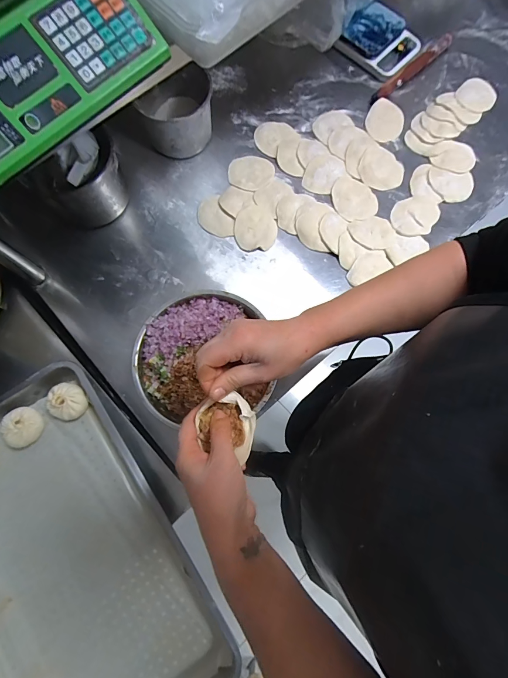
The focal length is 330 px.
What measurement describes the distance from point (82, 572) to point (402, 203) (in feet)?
3.06

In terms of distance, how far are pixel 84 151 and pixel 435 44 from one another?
0.84 m

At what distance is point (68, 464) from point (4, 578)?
0.20 metres

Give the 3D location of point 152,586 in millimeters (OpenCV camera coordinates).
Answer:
(-172, 417, 537)

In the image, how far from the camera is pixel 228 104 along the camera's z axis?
2.586 feet

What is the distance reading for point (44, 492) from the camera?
0.58 metres

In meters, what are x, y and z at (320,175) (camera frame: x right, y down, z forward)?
(0.145, -0.358, 0.747)

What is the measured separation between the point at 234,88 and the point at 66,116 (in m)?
0.52

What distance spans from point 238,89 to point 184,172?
25.4 cm

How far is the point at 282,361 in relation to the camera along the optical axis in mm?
334

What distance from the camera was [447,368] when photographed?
0.24 meters

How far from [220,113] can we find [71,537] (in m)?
0.92

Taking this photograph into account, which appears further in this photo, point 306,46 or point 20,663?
point 306,46

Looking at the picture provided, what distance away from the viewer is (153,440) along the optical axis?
0.61 metres

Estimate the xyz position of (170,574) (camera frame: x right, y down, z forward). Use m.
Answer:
(-0.142, 0.400, 0.541)

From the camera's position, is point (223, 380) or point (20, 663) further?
point (20, 663)

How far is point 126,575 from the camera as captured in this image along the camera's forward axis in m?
0.54

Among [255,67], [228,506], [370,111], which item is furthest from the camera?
[255,67]

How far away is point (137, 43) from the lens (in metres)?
0.46

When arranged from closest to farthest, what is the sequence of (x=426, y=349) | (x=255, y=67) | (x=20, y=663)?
1. (x=426, y=349)
2. (x=20, y=663)
3. (x=255, y=67)

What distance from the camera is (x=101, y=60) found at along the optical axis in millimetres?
443

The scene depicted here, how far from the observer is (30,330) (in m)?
0.71
